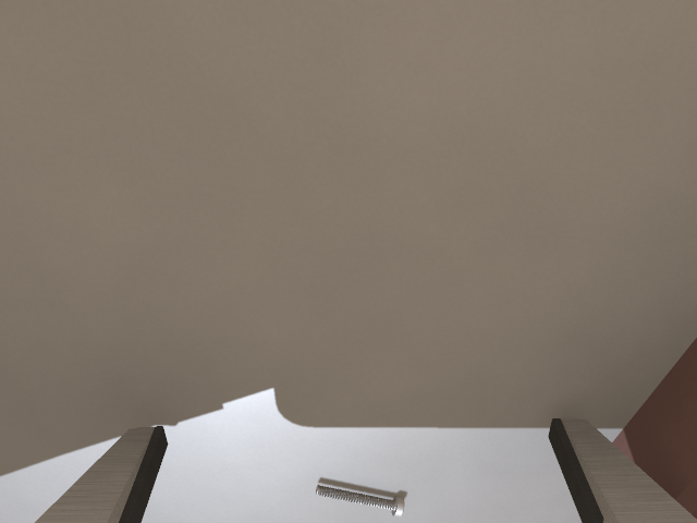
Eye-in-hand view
the spot at pixel (x=594, y=216) depth (from camera):
11.8 centimetres
the spot at pixel (x=451, y=92) to the bolt located at (x=364, y=499) straight line:
11.9 centimetres
line length the spot at pixel (x=594, y=216) to the spot at pixel (x=633, y=422):
6.5 centimetres
depth of the bolt located at (x=364, y=499):
16.5 centimetres
the spot at pixel (x=451, y=92)-the spot at pixel (x=11, y=467) closer to camera:
The spot at pixel (x=451, y=92)
the spot at pixel (x=4, y=423) z distance from camera:
15.6 centimetres
the spot at pixel (x=139, y=243) vs the spot at pixel (x=633, y=422) closest:
The spot at pixel (x=139, y=243)
